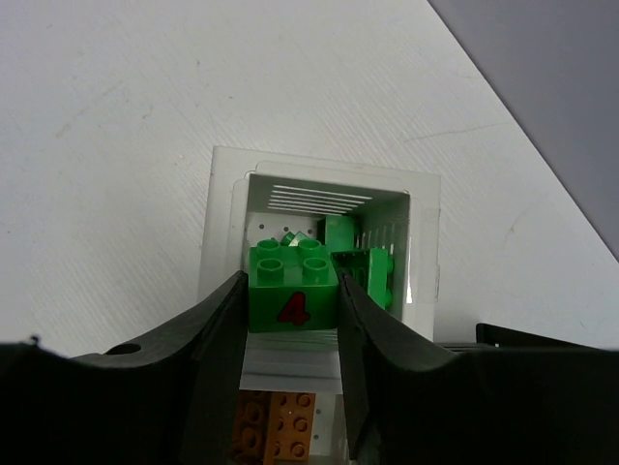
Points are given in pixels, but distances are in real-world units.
point-to-point distance point (1, 134)–point (155, 156) = 108 mm.
measured depth of the dark green lego near (292, 292) = 127 mm.
the white container near (224, 223) vs point (155, 156) nearer = The white container near (224, 223).
distance from the dark green lego near (292, 292) to the orange-brown plate near (281, 426) = 159 mm.
the orange-brown plate near (281, 426) depth estimate = 246 mm.
Euclidean point (399, 176)–the white container near (224, 223) = 83 mm.
point (1, 134) distance to camera = 272 mm.
Euclidean point (446, 197)–point (459, 311) = 96 mm.
